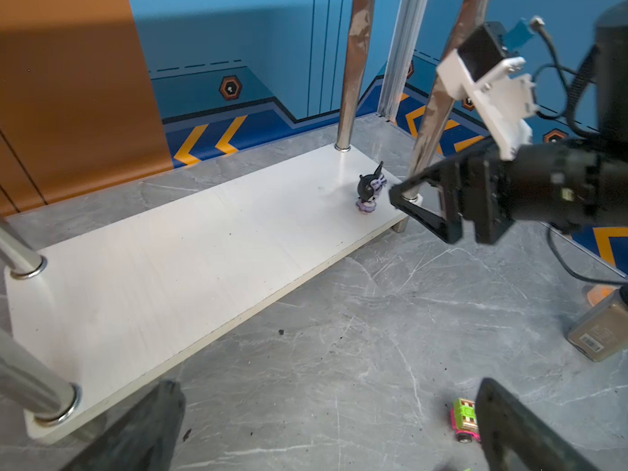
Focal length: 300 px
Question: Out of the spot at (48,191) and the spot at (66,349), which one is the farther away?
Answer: the spot at (48,191)

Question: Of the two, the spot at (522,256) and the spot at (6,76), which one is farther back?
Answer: the spot at (522,256)

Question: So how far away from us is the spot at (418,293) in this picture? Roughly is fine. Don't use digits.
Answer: forty-four centimetres

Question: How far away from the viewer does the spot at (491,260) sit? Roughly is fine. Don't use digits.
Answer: forty-nine centimetres

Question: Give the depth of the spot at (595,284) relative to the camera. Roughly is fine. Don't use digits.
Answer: forty-seven centimetres

